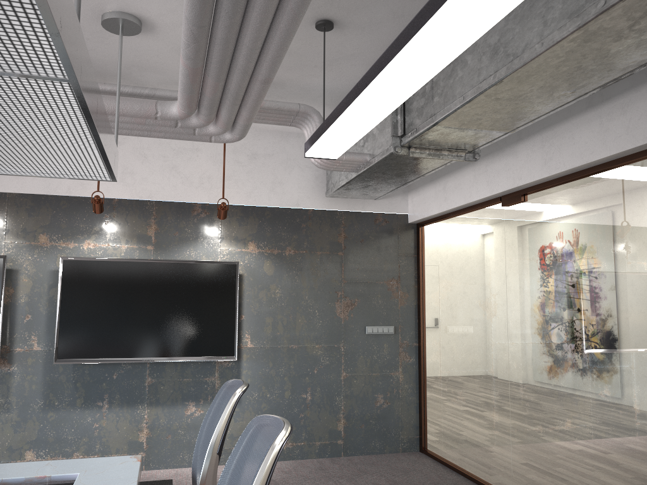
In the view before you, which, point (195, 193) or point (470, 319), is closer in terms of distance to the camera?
point (470, 319)

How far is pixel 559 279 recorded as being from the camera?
3.96 m

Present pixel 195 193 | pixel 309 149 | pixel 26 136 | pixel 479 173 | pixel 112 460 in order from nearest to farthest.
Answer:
pixel 26 136, pixel 112 460, pixel 309 149, pixel 479 173, pixel 195 193

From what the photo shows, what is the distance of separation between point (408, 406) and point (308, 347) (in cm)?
127

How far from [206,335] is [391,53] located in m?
3.82

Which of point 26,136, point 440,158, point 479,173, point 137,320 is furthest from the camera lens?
point 137,320

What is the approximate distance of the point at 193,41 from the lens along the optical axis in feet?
8.93

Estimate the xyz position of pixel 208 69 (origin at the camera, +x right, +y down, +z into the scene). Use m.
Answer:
(-0.63, -0.95, 3.09)

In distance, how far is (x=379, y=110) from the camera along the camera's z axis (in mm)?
2659

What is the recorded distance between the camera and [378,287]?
6.00 metres

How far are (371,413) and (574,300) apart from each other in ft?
8.97

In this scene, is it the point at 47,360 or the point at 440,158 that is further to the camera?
the point at 47,360

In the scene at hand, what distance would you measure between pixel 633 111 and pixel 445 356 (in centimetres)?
301

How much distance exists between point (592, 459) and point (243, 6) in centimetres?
339

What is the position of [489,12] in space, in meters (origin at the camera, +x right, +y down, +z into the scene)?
(0.52, -0.72, 1.77)

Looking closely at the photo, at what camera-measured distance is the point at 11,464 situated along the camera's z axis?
2.73m

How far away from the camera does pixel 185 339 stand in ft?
17.3

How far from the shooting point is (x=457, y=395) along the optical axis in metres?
5.26

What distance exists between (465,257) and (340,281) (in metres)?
1.36

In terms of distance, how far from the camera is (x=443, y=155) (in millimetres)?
4134

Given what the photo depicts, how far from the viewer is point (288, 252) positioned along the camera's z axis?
577 centimetres

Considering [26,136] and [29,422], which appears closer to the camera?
[26,136]

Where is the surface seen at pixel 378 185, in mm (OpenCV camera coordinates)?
(525, -543, 5385)
